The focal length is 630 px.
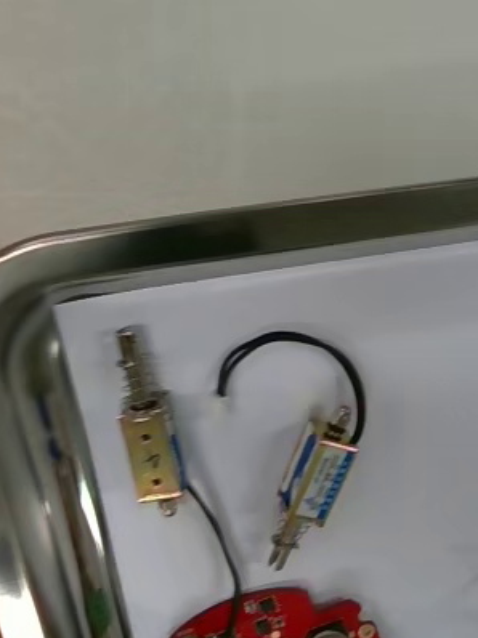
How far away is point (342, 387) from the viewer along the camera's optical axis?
0.660 feet

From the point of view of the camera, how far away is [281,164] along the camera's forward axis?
0.181 m

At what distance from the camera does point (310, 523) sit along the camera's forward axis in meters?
0.199

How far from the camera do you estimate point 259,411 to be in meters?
0.199

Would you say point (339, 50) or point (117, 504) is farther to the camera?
point (117, 504)

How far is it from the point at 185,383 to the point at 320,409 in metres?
0.045

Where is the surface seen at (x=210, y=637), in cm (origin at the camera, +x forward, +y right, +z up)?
(21.6, -1.0, -11.4)

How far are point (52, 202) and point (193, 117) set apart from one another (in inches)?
1.76

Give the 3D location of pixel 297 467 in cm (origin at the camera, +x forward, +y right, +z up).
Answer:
(20.0, 1.9, -4.8)

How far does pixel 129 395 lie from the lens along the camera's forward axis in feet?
0.611

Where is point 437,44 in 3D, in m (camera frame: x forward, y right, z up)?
(0.180, 0.055, 0.076)

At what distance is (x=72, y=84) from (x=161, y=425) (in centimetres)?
9.4

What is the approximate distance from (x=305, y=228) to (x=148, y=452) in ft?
0.256

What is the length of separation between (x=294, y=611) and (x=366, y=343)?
0.333 feet

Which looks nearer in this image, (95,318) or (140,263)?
(140,263)

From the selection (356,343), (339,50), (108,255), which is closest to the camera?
(108,255)

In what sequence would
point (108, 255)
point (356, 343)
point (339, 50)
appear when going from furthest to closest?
point (356, 343) > point (339, 50) > point (108, 255)

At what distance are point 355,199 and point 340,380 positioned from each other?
2.59 inches

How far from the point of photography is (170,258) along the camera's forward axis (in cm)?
15.5

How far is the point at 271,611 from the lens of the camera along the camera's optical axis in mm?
218

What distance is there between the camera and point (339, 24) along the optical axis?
17.4 centimetres

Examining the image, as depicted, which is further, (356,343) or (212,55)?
(356,343)

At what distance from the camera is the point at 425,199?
15.9 cm
